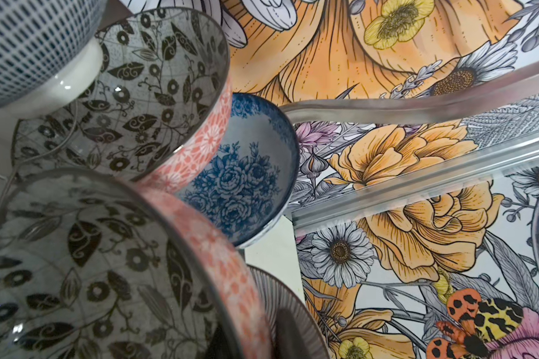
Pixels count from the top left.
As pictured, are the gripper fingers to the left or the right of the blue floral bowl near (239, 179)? right
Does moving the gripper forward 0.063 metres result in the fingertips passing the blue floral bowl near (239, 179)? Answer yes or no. no
